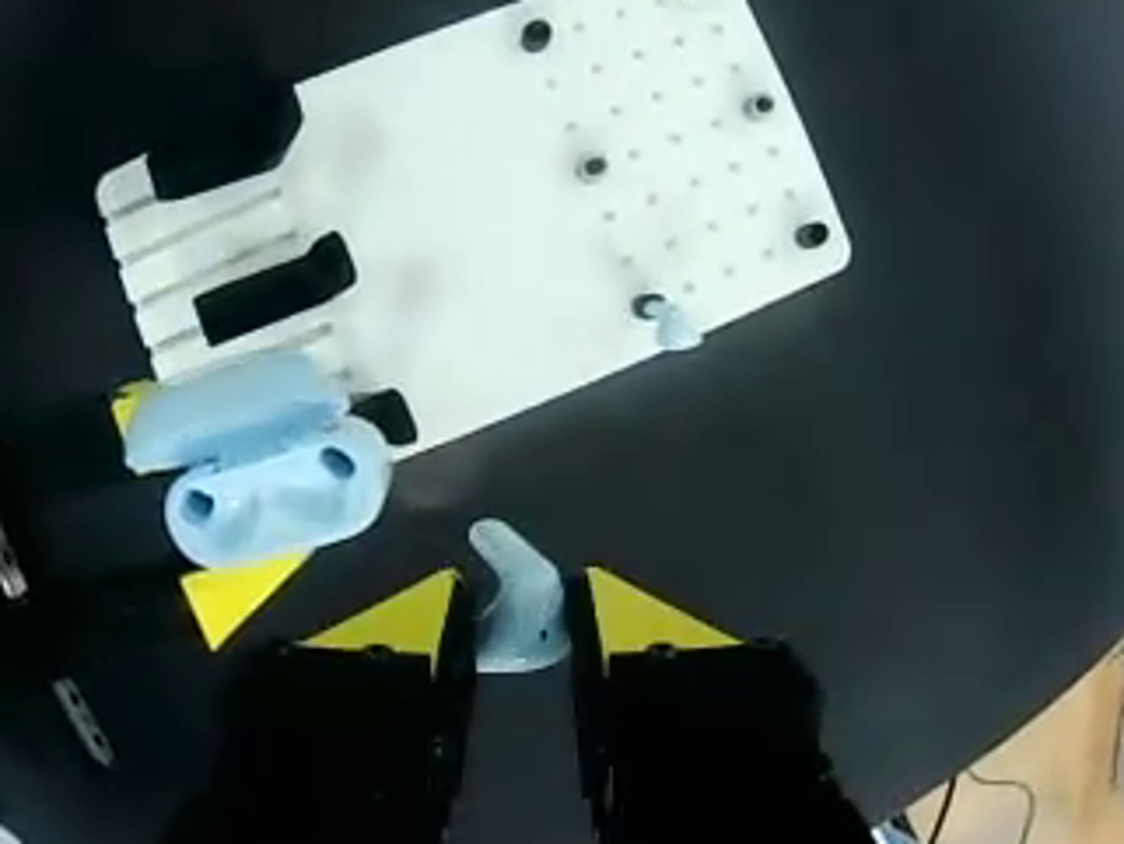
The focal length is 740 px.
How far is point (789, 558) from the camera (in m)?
0.32
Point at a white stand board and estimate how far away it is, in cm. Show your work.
Location: (526, 166)
Edge pixels: (399, 46), (542, 404)
Apparent size = √((542 − 399)² + (404 − 46)²) = 386 px
True size ≈ 15.8 cm
Depth = focal length × true size ÷ apparent size = 740 × 15.8 ÷ 386 = 30.3 cm
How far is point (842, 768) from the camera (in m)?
0.32
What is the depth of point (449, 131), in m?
0.29
